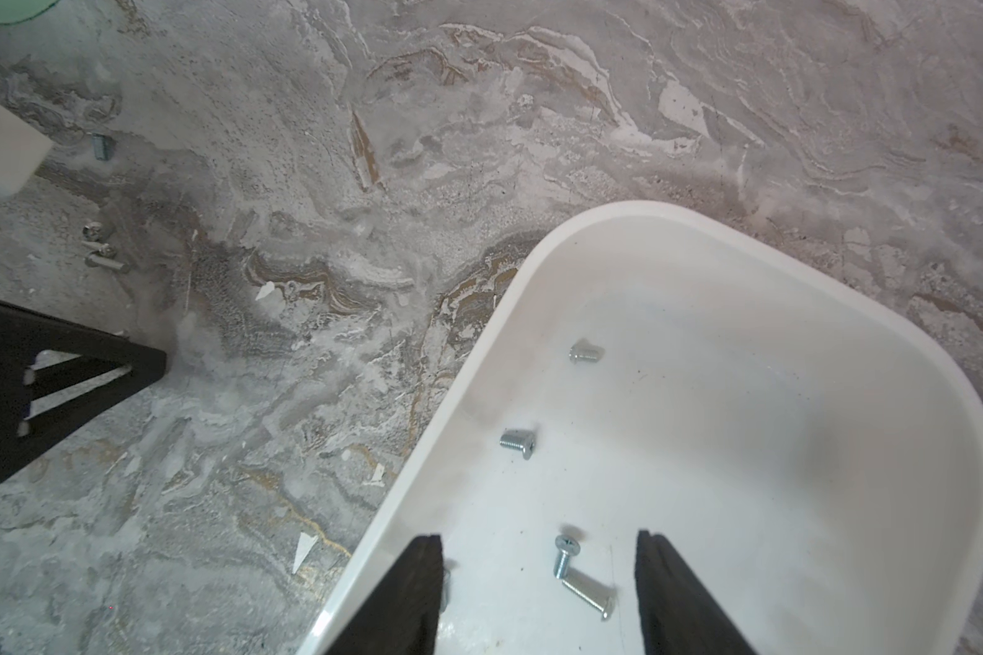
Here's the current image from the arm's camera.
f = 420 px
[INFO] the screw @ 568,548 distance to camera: 8 inches
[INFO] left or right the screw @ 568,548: right
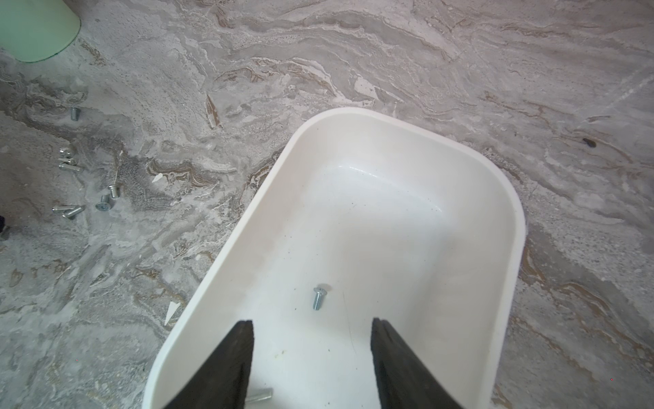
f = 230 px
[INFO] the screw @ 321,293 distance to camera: 8 inches
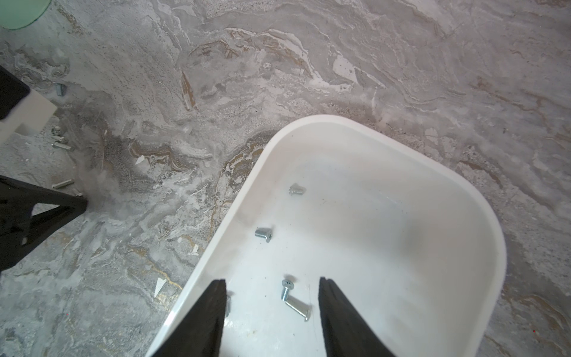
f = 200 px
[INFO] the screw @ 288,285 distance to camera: 7 inches
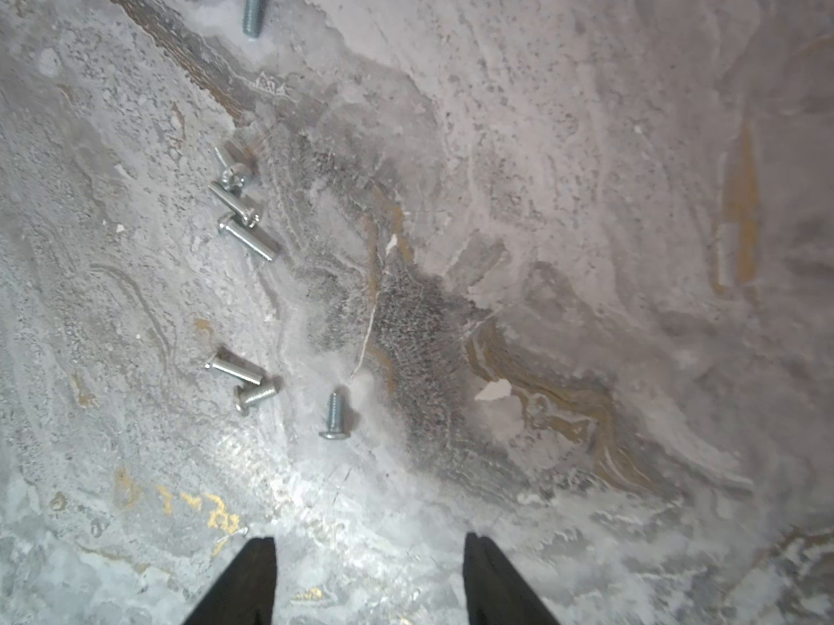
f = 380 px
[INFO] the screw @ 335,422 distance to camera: 6 inches
